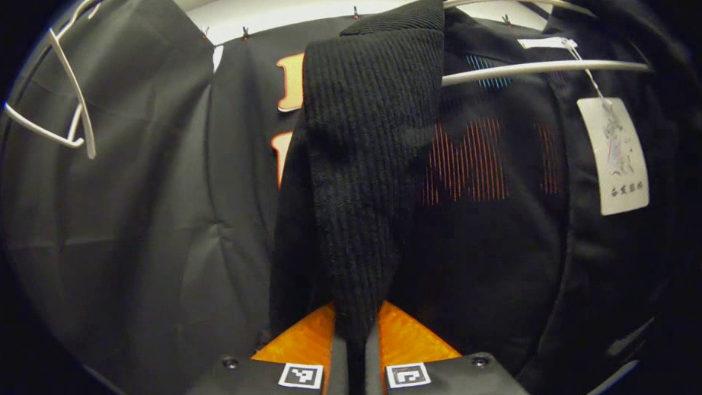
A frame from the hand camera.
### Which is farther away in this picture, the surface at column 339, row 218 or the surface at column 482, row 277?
the surface at column 482, row 277

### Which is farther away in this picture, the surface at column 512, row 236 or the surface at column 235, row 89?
the surface at column 235, row 89

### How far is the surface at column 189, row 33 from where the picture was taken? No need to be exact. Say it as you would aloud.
sixty-two centimetres

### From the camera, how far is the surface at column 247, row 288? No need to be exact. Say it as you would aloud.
eighty centimetres

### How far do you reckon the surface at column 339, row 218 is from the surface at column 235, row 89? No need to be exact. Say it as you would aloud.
one hundred three centimetres

